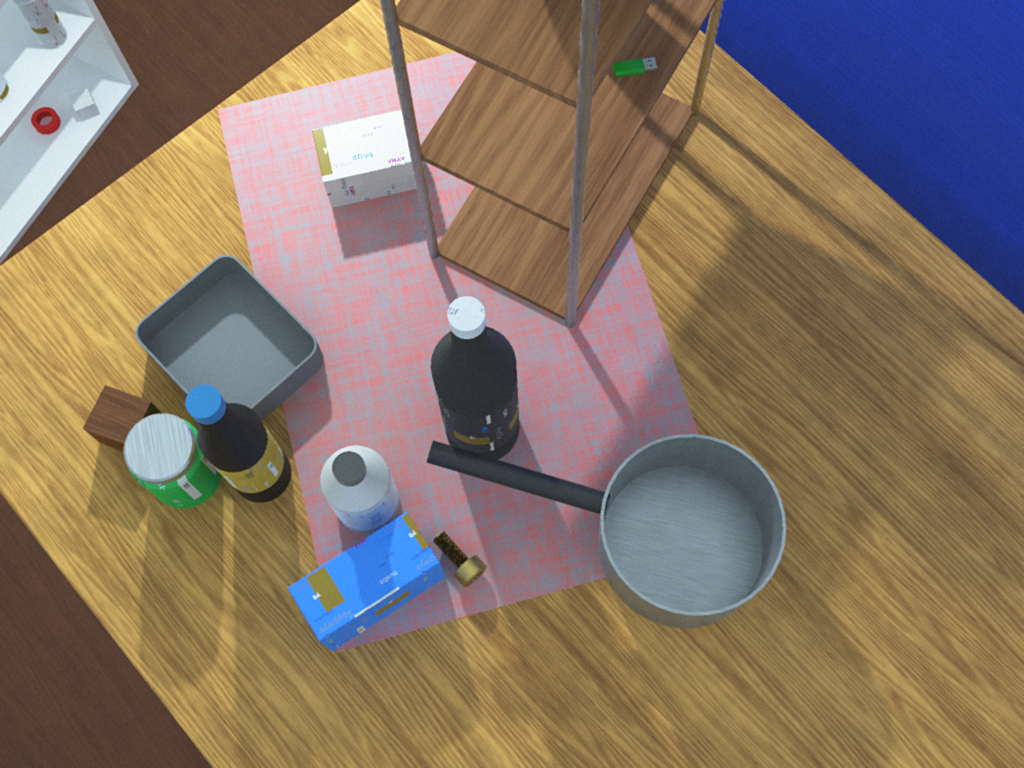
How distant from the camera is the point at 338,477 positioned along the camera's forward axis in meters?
1.10

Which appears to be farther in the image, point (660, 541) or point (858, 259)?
point (858, 259)

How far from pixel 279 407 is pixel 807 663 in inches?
23.09

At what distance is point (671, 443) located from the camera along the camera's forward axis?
1.16 metres

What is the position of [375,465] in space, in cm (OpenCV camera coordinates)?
(-12.7, 7.6, 113.0)

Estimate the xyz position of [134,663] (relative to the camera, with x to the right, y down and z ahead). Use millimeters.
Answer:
(-366, 271, 1177)

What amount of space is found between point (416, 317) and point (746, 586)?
439 millimetres

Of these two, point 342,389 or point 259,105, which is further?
point 259,105

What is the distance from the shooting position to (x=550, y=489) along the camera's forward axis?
112.0 centimetres

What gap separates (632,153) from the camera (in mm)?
1344

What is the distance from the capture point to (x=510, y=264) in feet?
4.27

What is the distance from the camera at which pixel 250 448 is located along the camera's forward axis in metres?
1.09

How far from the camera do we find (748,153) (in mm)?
1351

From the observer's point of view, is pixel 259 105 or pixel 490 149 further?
pixel 259 105

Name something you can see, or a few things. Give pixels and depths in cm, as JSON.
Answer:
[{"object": "bolt", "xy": [461, 561], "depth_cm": 118.2}, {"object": "plug", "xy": [634, 67], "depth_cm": 113.2}]

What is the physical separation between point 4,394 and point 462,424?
51.0 centimetres

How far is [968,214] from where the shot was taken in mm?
1379

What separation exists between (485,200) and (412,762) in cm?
59.0
